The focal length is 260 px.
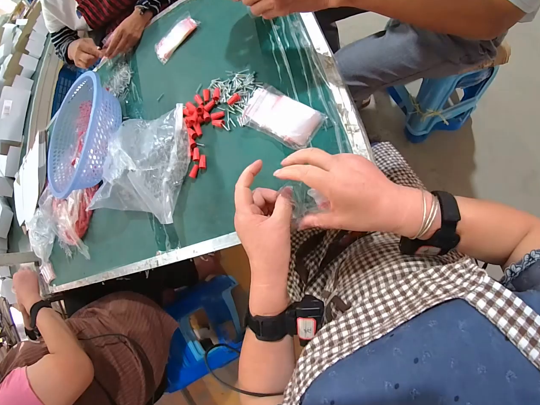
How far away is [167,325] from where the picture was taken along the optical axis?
67.9 centimetres

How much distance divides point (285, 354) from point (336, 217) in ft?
0.637

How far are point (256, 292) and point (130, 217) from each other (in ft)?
1.103

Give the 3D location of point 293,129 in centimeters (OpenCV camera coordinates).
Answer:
(3.1, -10.1, 35.5)

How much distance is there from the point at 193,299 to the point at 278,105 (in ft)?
2.675

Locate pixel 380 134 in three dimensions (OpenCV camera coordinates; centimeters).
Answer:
(46.6, -29.7, 102.2)

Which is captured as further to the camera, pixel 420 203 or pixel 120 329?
pixel 120 329

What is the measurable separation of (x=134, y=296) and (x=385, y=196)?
28.96 inches

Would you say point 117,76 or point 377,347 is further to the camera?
point 117,76

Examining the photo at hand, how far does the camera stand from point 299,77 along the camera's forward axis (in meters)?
0.379

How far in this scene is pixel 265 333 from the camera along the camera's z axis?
0.297 metres

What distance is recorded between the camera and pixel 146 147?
1.300 ft

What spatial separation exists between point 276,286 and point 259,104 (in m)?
0.262

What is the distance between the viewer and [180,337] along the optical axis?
2.552ft

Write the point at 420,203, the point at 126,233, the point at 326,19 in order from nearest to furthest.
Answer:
the point at 420,203
the point at 126,233
the point at 326,19

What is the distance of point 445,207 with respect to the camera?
24.2 centimetres

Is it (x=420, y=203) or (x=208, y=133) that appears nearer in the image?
(x=420, y=203)

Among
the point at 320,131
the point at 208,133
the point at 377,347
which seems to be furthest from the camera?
the point at 208,133

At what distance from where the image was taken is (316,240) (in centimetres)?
55.6

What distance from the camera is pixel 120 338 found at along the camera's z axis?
1.851ft

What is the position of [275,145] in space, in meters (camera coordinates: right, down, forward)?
(0.007, -0.083, 0.381)

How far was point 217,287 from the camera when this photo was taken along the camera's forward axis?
3.418 ft

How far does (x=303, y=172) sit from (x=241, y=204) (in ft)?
0.277
